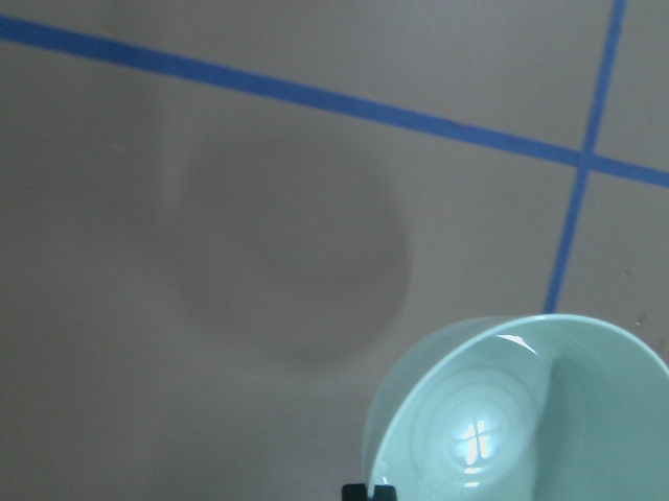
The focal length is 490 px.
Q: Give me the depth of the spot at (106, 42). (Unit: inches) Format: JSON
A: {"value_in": 8.3}
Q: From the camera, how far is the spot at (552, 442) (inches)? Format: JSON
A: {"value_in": 8.5}
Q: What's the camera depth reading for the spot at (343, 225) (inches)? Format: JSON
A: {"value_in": 10.1}
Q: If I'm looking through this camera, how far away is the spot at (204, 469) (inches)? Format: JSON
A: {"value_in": 10.0}
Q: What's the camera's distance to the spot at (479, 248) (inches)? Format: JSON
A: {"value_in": 11.1}
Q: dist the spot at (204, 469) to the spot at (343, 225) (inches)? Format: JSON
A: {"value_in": 5.8}
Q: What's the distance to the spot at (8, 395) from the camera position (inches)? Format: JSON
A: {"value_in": 8.7}
